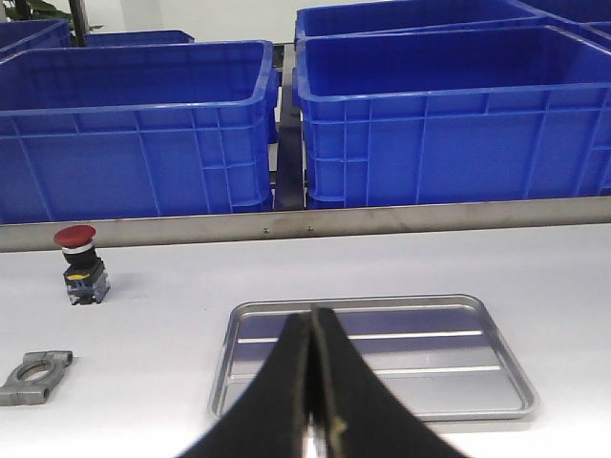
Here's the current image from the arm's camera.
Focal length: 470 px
- the silver tray seen at column 435, row 348 up/down offset (gripper frame): down by 17.2 cm
- the silver tray seen at column 435, row 348 along-axis offset from the fingertips: 23.7 cm
- the silver tray seen at column 435, row 348 left/right of gripper: right
